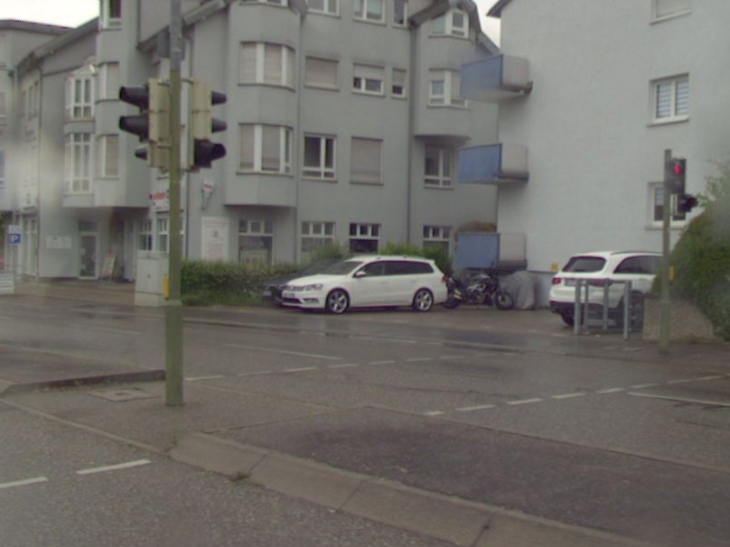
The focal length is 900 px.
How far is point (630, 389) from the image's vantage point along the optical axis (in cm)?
1004

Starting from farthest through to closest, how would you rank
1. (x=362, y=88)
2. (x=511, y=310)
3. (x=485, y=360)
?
(x=362, y=88)
(x=511, y=310)
(x=485, y=360)

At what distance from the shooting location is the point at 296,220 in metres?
33.4

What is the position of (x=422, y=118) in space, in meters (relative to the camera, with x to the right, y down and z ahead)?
(2.28, -5.95, 35.32)

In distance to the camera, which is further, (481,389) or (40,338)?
(40,338)

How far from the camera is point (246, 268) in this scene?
90.8 feet

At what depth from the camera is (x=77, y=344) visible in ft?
54.0

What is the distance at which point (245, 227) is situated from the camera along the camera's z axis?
128ft

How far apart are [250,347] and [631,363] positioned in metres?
6.38

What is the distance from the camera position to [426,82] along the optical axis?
35.3 metres

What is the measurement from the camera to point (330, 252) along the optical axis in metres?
29.1

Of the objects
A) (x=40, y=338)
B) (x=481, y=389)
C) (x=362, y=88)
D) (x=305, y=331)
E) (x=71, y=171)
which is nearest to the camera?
(x=481, y=389)

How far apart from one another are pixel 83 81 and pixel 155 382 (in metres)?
29.8

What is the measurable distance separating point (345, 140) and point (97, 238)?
43.1 feet

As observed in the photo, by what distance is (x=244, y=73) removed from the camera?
31.5 m

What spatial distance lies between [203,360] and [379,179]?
22353 millimetres

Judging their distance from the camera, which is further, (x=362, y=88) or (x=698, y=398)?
(x=362, y=88)

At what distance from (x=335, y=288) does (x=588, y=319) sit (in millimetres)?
7602

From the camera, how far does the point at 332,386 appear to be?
10.4 meters

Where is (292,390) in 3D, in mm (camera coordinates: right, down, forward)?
(-794, 1257, 10033)

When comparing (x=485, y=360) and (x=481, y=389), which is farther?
(x=485, y=360)

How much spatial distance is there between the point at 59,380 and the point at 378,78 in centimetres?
2672

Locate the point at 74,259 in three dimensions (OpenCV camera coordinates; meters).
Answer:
(-12.65, -0.62, 39.84)
